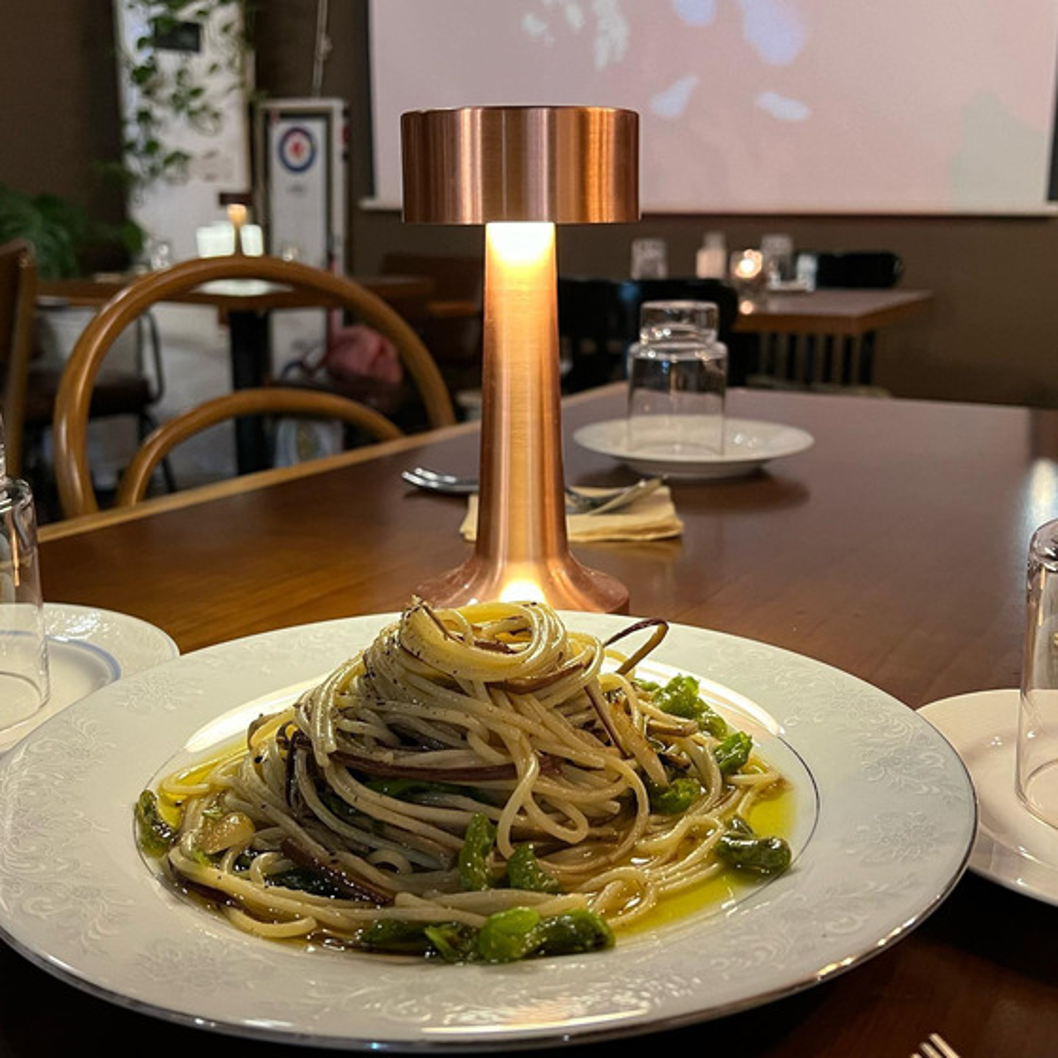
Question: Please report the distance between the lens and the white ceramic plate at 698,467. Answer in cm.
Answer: Roughly 119.4 cm.

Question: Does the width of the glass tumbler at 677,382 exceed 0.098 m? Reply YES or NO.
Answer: NO.

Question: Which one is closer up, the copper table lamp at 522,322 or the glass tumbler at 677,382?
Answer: The copper table lamp.

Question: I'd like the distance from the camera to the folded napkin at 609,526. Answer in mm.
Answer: Roughly 1056 mm.

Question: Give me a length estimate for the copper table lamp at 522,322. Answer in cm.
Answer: Roughly 21.3 cm.

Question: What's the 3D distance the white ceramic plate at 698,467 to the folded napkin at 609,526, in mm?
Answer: Roughly 154 mm.

